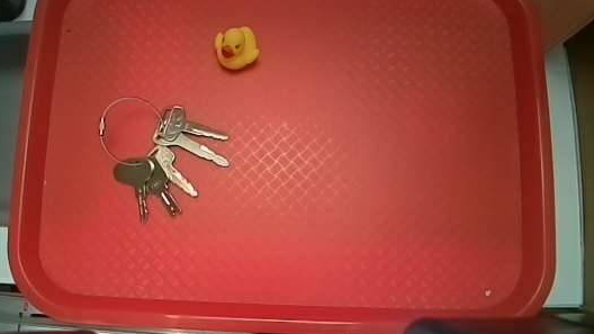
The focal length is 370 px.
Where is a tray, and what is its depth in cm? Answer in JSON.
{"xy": [376, 171], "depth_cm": 28.5}
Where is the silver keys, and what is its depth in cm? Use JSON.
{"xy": [155, 159], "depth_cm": 29.0}
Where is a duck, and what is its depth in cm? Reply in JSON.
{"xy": [235, 46], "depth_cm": 27.4}
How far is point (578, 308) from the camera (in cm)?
27.6
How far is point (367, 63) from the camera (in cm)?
29.2
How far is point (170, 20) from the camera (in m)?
0.30
